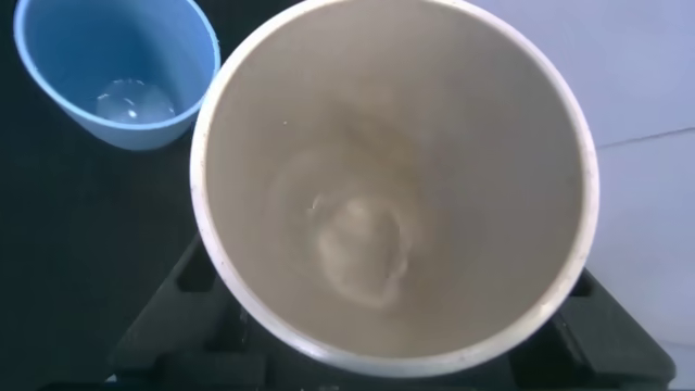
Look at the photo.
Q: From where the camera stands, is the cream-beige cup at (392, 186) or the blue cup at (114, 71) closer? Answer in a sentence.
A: The cream-beige cup sits closer.
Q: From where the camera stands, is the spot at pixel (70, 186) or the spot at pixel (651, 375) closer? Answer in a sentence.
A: The spot at pixel (651, 375) sits closer.
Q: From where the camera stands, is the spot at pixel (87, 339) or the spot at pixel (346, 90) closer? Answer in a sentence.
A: The spot at pixel (346, 90) sits closer.
